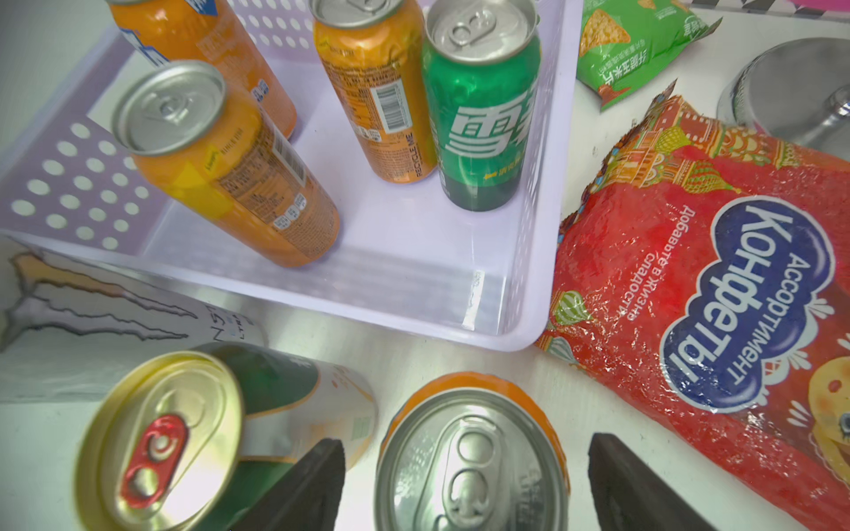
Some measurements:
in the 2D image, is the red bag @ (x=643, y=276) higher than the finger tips yes
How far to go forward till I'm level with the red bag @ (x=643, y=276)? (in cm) 9.9
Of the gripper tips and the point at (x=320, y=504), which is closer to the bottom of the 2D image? the point at (x=320, y=504)
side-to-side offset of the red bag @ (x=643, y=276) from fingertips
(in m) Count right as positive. 0.115
